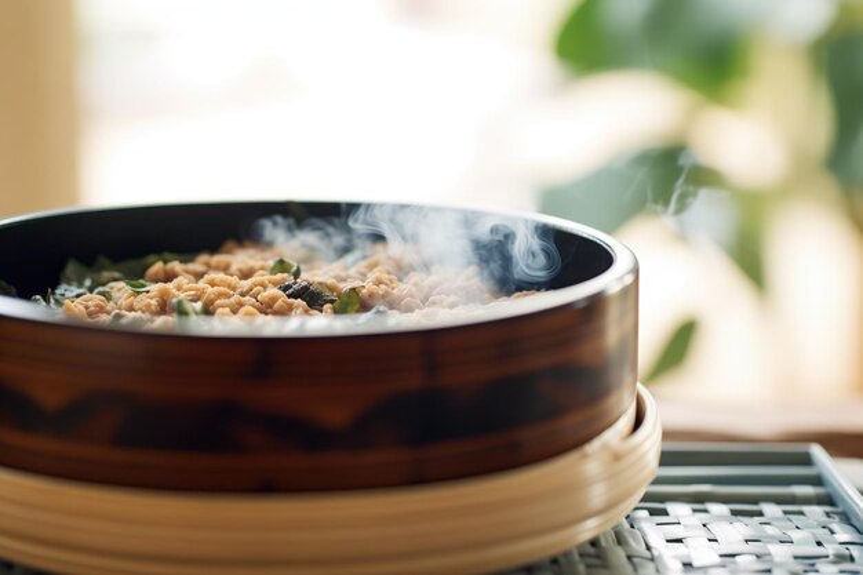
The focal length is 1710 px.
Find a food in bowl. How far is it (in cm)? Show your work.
Position in the image: (264, 286)
Edge pixels: (36, 298), (528, 294)
Apparent span = √((528 − 36)² + (298 − 294)²) = 492 px
Real span ≈ 16.0 cm
Distance from the camera = focal length × real span ÷ apparent span = 1710 × 16.0 ÷ 492 = 55.6 cm
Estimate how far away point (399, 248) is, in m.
0.621
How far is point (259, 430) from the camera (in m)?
0.449
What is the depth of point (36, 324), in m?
0.456
